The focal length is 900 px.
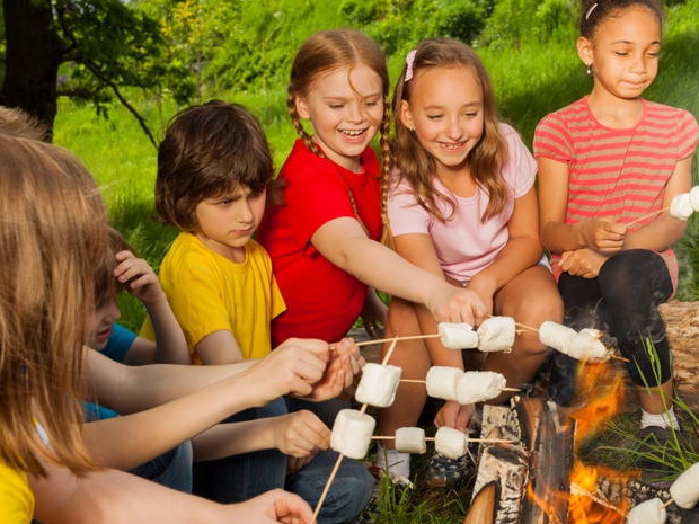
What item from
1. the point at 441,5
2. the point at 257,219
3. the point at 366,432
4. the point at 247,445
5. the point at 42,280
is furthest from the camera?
the point at 441,5

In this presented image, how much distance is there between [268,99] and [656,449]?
10.2 metres

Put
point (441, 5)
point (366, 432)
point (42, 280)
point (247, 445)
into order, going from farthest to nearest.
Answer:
point (441, 5)
point (247, 445)
point (366, 432)
point (42, 280)

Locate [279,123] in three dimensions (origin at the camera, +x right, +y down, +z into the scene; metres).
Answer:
(-0.85, -1.68, 10.95)

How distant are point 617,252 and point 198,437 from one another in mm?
1540

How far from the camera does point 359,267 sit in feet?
9.98

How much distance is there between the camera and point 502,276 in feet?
10.7

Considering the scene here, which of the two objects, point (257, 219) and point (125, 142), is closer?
point (257, 219)

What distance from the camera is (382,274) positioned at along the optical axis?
2.95m

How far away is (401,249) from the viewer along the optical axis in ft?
10.5

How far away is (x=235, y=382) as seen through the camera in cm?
214

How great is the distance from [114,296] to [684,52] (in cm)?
532

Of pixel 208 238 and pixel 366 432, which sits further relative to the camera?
pixel 208 238

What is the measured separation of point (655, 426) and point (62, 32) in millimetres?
5545

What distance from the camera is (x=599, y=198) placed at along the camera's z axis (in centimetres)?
344

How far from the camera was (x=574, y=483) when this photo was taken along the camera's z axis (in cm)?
244

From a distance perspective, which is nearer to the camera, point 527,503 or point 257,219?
point 527,503

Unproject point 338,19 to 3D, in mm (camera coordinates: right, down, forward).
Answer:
(-167, -3806, 14051)

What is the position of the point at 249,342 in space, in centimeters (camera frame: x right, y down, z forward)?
(-34, 28, 315)

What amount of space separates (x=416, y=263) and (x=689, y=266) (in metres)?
1.59

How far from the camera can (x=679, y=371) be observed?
10.4 ft

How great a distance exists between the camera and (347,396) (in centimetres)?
342

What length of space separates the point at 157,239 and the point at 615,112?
387cm
